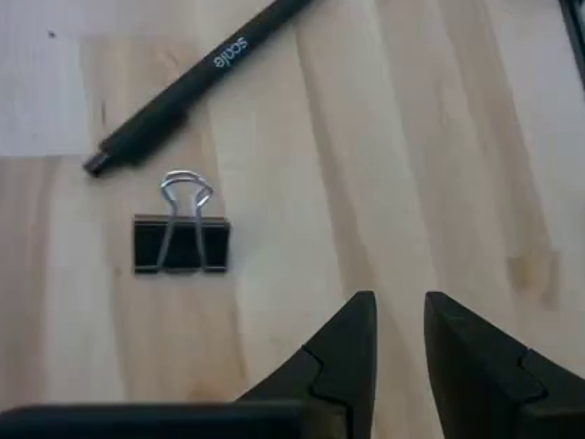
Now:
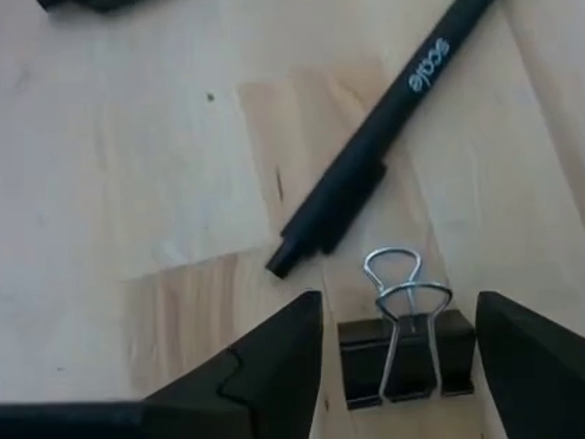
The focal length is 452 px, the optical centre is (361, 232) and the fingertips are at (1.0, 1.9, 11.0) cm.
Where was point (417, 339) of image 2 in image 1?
[189, 225]
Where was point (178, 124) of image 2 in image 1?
[19, 49]
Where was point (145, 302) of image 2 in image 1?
out of view
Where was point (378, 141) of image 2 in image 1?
[185, 96]
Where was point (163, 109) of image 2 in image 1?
[6, 34]
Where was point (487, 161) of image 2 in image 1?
[263, 127]
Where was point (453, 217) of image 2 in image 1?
[234, 160]
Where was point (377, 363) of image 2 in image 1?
[159, 241]
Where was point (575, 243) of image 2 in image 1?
[315, 193]
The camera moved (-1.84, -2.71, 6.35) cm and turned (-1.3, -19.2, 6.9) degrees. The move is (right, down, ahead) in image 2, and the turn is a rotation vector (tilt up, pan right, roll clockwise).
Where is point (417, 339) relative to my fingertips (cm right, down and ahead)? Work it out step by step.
Same point in image 1: (189, 225)
Lens distortion: small
With the camera's turn undone = (189, 225) rotated by (1.3, 19.2, -6.9) degrees = (348, 226)
Disparity in y = 226 - 339 = -113 px
Pixels from centre = 226 - 232 = -6 px
Depth = (focal length * move down - pixels from centre * move ahead) / disparity = (452 * (-2.71) - (-6) * 6.35) / (-113) = (-1224.92 - (-38.1)) / (-113) = -1186.82 / (-113) = 10.5 cm
Right of the camera = (x - centre x) * depth / focal length = (417 - 361) * 10.5 / 452 = 1.3 cm
Down from the camera = (y - centre y) * depth / focal length = (339 - 232) * 10.5 / 452 = 2.5 cm
Offset = (right, down, depth) - fingertips = (1.3, 2.5, 10.5) - (1.0, 1.9, 11.0) = (0.3, 0.6, -0.5) cm
Between the fingers? yes
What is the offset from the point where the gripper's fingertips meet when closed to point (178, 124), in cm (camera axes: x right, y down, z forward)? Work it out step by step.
Same point in image 1: (19, 49)
Lens distortion: small
With the camera's turn undone = (19, 49) rotated by (1.3, 19.2, -6.9) degrees = (197, 96)
Disparity in y = 96 - 124 = -28 px
Pixels from centre = 96 - 232 = -136 px
Depth = (focal length * move down - pixels from centre * move ahead) / disparity = (452 * (-2.71) - (-136) * 6.35) / (-28) = (-1224.92 - (-863.6)) / (-28) = -361.32 / (-28) = 12.9 cm
Right of the camera = (x - centre x) * depth / focal length = (178 - 361) * 12.9 / 452 = -5.2 cm
Down from the camera = (y - centre y) * depth / focal length = (124 - 232) * 12.9 / 452 = -3.1 cm
Offset = (right, down, depth) - fingertips = (-5.2, -3.1, 12.9) - (1.0, 1.9, 11.0) = (-6.2, -5.0, 1.9) cm
Between the fingers? no
